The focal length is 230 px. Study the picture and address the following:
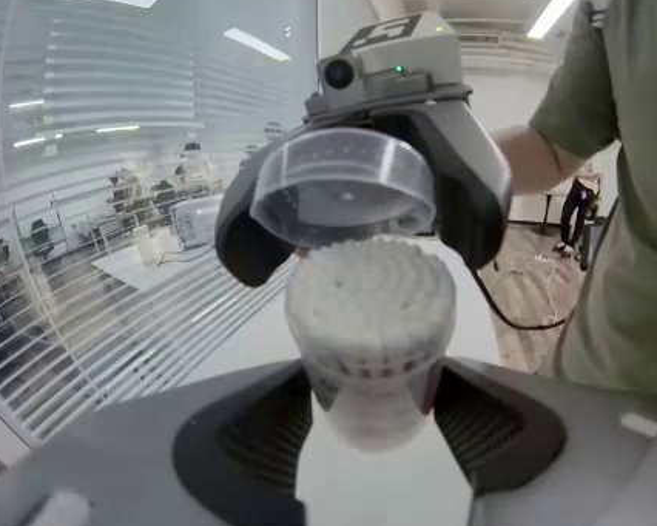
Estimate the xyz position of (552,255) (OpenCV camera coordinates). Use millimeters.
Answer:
(2806, -59, 2124)

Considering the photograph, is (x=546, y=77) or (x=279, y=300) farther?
(x=546, y=77)

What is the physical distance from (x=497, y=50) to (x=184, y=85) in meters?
4.134

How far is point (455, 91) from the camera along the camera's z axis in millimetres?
93

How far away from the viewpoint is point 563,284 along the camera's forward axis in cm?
160.0

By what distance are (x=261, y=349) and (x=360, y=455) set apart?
310 mm

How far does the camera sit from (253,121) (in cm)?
55.4

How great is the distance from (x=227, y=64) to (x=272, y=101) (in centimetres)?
17.8

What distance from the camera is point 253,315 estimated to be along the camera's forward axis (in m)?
0.638

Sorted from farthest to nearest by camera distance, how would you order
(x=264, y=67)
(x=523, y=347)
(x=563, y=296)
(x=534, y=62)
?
1. (x=534, y=62)
2. (x=563, y=296)
3. (x=523, y=347)
4. (x=264, y=67)

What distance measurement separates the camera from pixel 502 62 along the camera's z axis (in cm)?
214.8

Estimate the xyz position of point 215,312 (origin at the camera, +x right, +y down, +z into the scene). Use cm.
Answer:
(-27.1, 11.8, 53.7)

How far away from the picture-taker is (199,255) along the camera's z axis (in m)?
0.492

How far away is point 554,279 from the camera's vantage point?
1689 millimetres

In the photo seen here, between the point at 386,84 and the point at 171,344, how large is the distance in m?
0.561

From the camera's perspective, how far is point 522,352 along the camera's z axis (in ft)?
3.661

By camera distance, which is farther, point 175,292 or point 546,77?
point 546,77
